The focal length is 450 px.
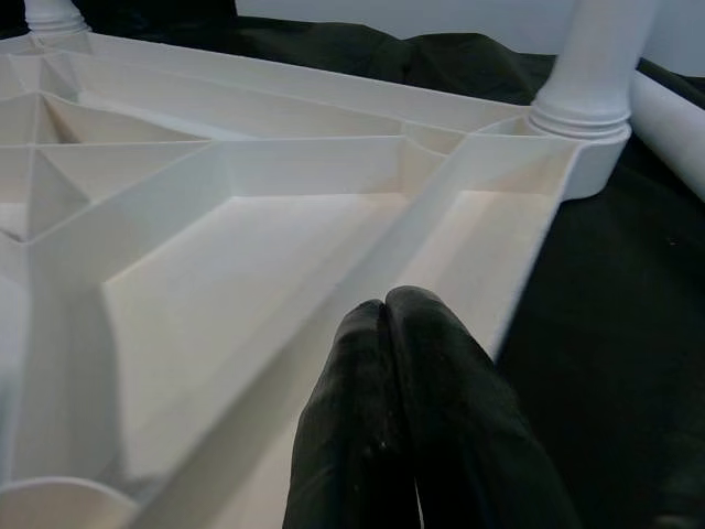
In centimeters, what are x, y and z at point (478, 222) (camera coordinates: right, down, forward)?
(6.2, -1.9, 21.9)

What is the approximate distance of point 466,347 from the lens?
0.232ft

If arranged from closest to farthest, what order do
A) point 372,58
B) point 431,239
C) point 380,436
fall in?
point 380,436
point 431,239
point 372,58

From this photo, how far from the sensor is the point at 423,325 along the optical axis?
0.238 ft

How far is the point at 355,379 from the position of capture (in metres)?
0.07

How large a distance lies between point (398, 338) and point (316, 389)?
0.02 metres

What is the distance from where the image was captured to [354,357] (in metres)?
0.07

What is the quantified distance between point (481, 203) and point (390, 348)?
0.582ft

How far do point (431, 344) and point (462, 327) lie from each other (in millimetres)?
12

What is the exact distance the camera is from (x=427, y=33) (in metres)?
0.51

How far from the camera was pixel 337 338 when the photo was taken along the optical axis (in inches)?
3.32

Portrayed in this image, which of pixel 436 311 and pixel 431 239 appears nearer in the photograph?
pixel 436 311

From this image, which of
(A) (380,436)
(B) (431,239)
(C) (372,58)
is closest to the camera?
(A) (380,436)

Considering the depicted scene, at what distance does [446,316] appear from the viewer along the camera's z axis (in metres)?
0.08

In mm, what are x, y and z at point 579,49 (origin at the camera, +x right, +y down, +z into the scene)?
(124, -116, 242)

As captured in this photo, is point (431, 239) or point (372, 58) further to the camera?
point (372, 58)

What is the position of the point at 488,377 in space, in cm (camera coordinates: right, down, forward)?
(2.0, 1.7, 6.6)

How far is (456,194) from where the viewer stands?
9.24 inches

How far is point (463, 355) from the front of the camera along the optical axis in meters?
0.07

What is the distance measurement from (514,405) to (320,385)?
30 mm

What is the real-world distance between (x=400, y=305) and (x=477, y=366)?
0.02 metres

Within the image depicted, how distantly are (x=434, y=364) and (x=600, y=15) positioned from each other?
25.0 cm
